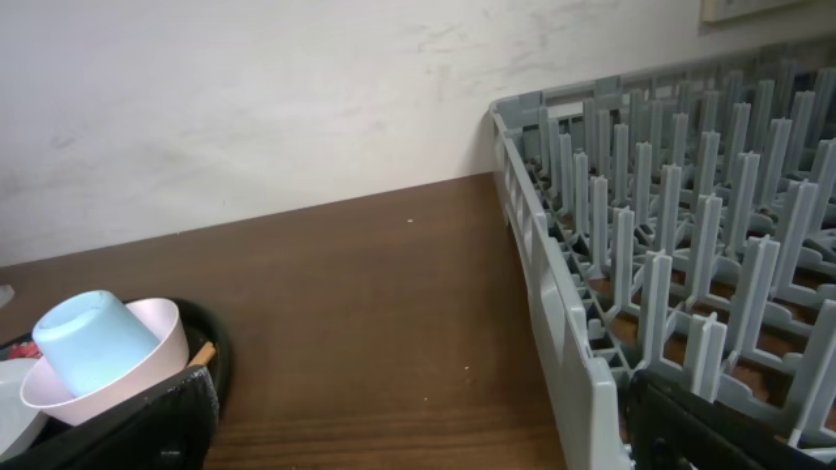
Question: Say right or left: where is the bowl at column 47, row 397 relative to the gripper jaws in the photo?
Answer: left

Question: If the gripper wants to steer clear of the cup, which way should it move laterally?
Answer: right

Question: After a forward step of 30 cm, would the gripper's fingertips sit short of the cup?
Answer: no

